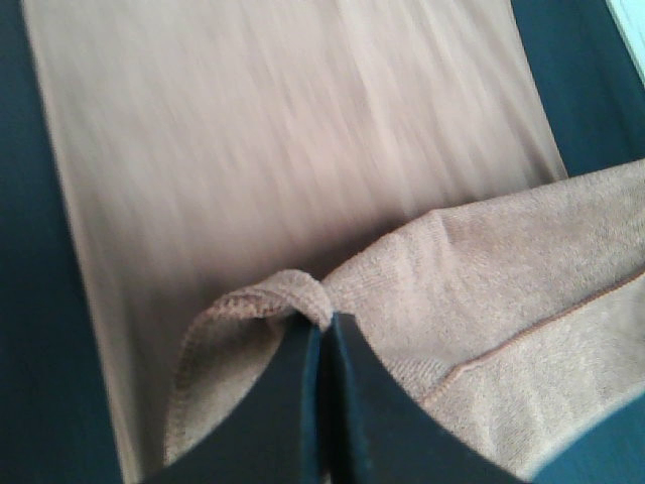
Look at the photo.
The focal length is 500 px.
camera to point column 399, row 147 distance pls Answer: 29.2 cm
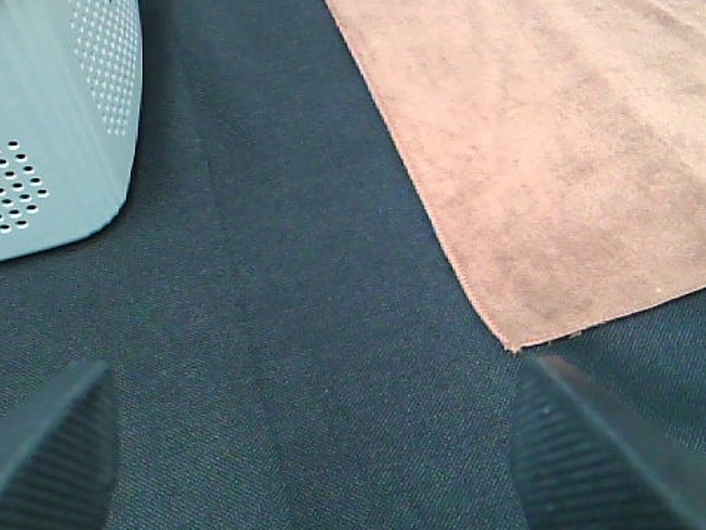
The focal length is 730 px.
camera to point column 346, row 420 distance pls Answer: 38.5 cm
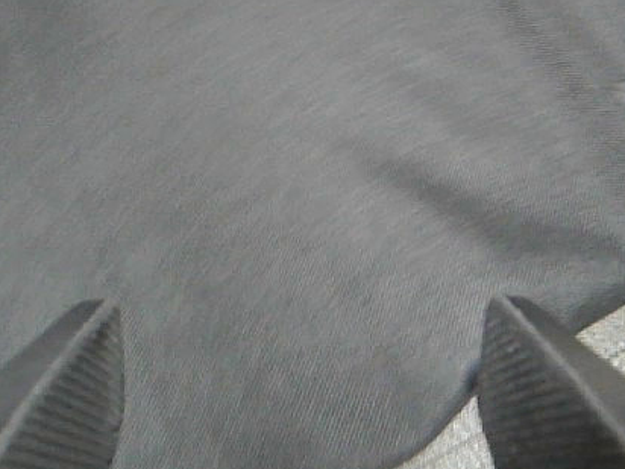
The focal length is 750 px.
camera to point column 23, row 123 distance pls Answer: 42.9 cm
